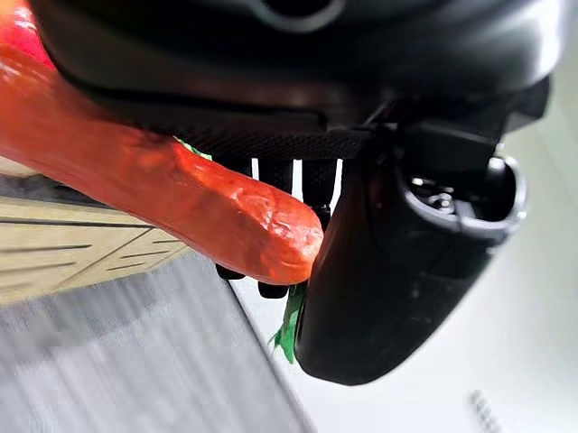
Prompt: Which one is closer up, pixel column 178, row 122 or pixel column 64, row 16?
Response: Pixel column 64, row 16.

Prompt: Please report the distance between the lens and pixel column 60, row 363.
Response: Approximately 76.3 cm.

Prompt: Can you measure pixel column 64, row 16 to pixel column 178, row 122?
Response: Approximately 2.6 cm.

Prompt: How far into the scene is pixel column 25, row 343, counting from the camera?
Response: Approximately 70.9 cm.

